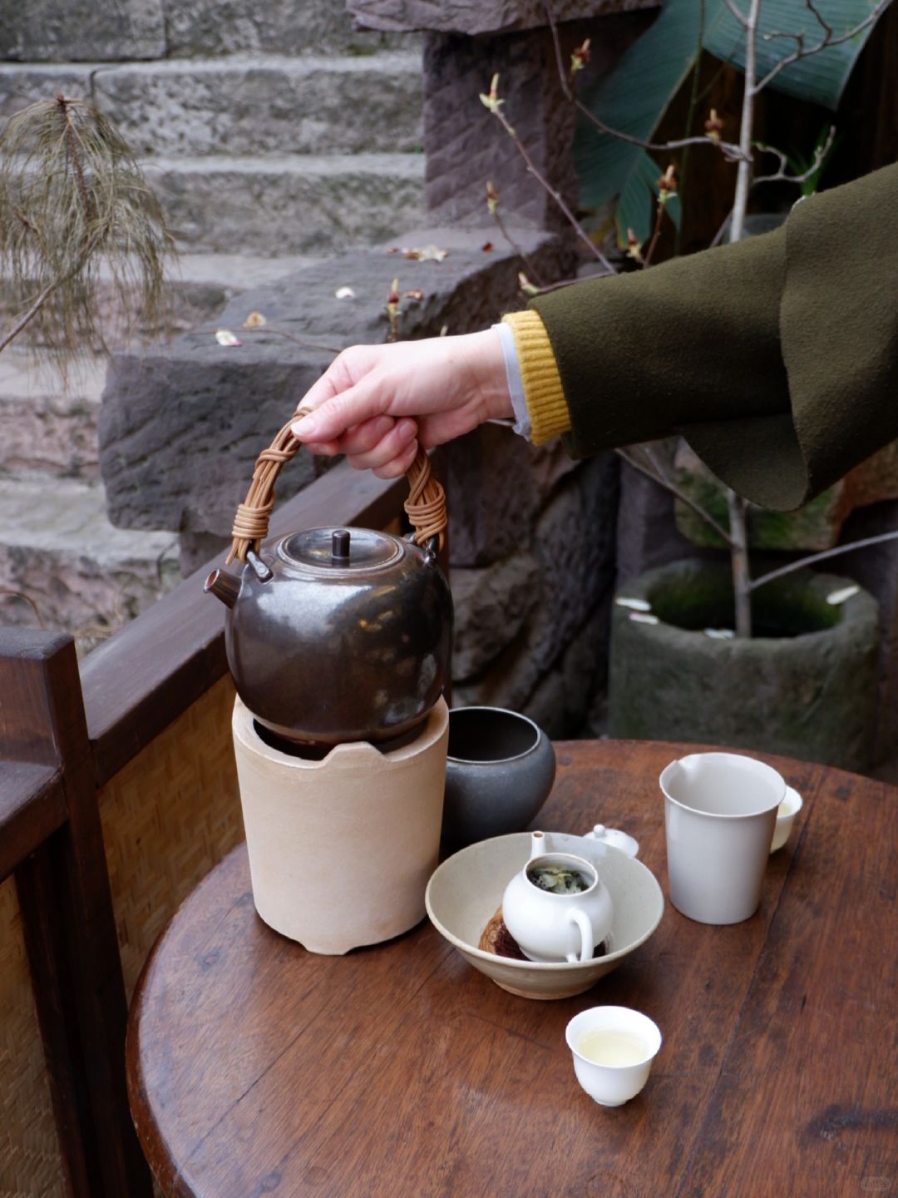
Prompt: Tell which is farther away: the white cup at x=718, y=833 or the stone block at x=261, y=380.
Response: When the white cup at x=718, y=833 and the stone block at x=261, y=380 are compared by camera distance, the farther is the stone block.

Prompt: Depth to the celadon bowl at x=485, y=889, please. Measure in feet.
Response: The distance from the camera to the celadon bowl at x=485, y=889 is 4.1 feet.

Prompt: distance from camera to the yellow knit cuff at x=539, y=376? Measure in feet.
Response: The distance between the camera and the yellow knit cuff at x=539, y=376 comes out to 4.3 feet.

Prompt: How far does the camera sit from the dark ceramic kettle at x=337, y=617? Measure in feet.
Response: The z-distance from the camera to the dark ceramic kettle at x=337, y=617 is 3.8 feet.

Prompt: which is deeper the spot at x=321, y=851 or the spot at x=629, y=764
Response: Given the spot at x=321, y=851 and the spot at x=629, y=764, the farther one from the lens is the spot at x=629, y=764.

